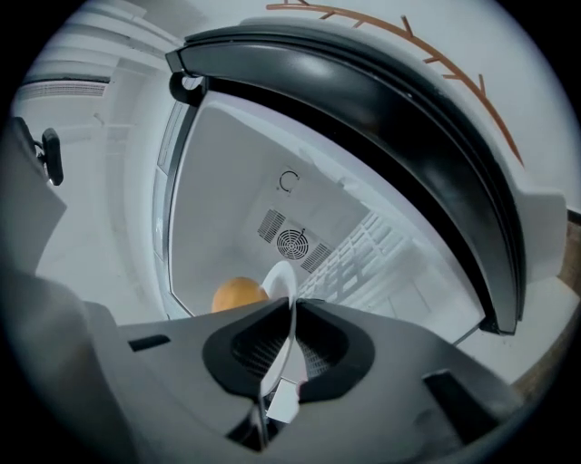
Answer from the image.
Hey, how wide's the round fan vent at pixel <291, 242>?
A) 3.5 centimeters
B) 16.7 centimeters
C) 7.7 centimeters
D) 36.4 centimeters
C) 7.7 centimeters
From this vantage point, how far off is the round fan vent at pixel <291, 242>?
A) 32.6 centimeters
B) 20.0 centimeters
A) 32.6 centimeters
